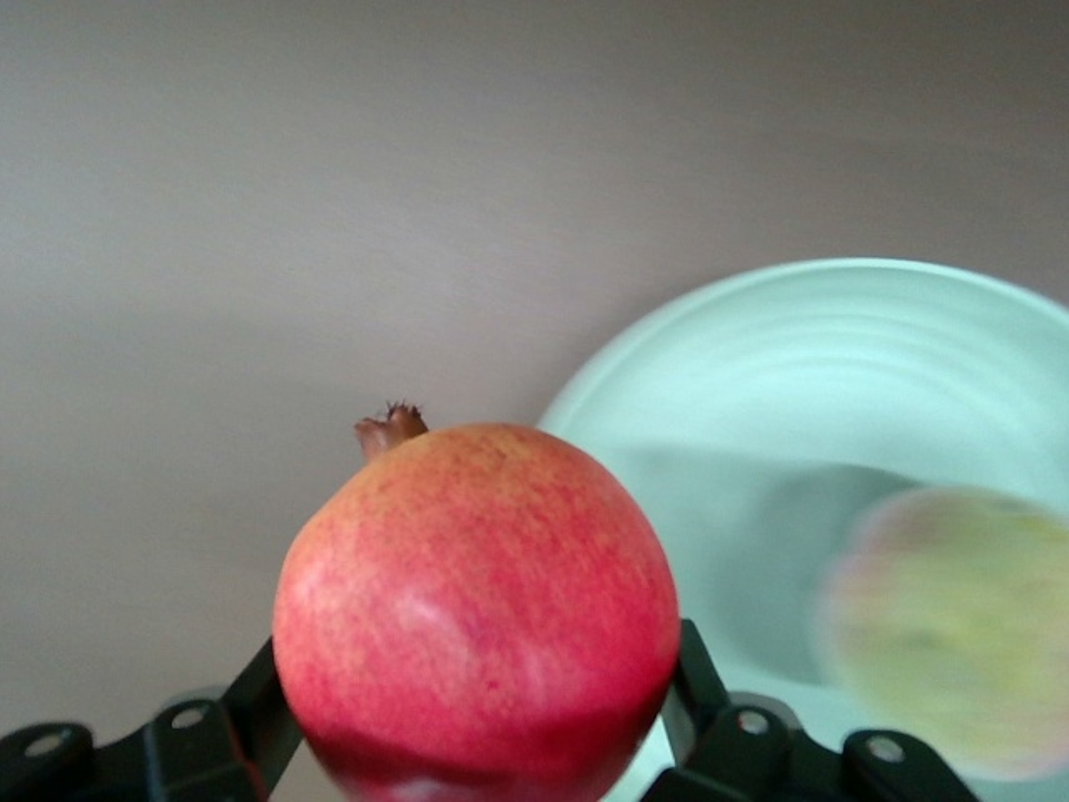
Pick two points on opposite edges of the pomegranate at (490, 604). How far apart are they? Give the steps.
Actual size ~ 7.6 cm
Edges: (276, 604), (677, 604)
Apparent size = 677 - 276 = 401 px
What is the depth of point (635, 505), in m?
0.135
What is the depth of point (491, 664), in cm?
10.5
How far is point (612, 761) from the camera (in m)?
0.115
